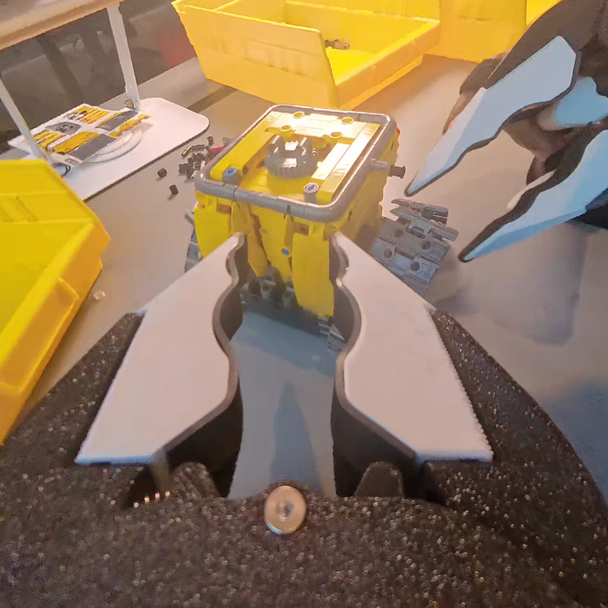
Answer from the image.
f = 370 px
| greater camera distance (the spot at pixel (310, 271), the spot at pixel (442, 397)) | the spot at pixel (310, 271) |
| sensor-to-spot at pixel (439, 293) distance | 27.2 centimeters |
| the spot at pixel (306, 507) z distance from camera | 5.6 centimeters |
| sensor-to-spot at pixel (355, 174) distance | 17.9 centimeters |
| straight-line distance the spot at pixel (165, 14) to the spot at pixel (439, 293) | 64.8 centimeters |
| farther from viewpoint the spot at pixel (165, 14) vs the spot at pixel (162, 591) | the spot at pixel (165, 14) |
